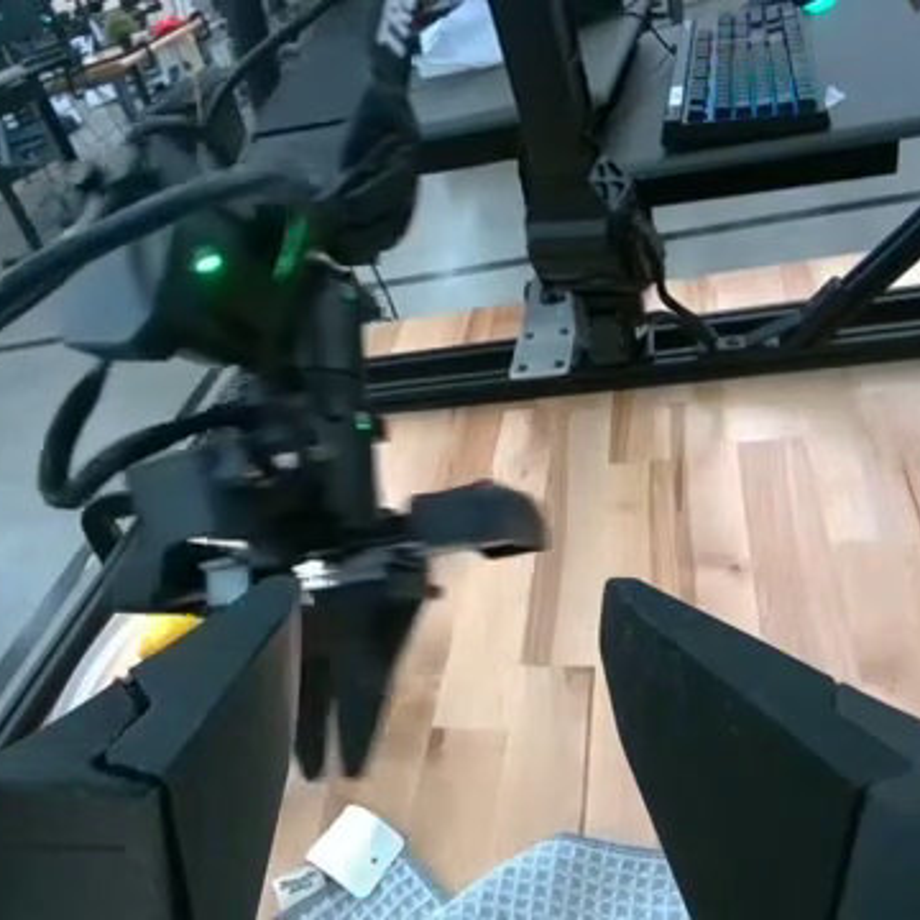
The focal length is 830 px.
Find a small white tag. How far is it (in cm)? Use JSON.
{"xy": [356, 852], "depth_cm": 40.6}
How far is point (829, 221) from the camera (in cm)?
240.7
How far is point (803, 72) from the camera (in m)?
0.873
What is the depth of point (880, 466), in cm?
51.8
